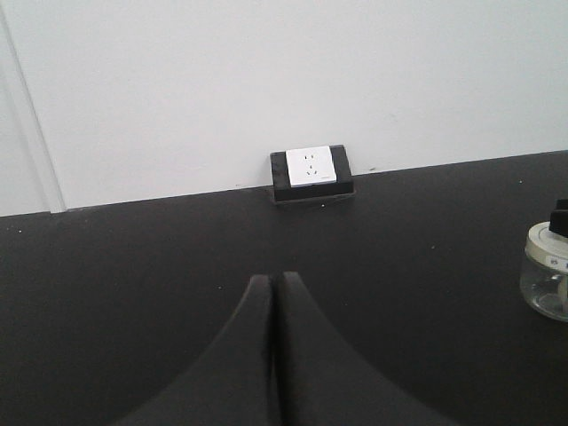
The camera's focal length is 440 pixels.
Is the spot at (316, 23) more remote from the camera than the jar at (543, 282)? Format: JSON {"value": true}
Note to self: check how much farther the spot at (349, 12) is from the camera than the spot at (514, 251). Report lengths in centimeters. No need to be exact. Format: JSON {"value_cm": 20}
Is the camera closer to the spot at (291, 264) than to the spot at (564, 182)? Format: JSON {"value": true}
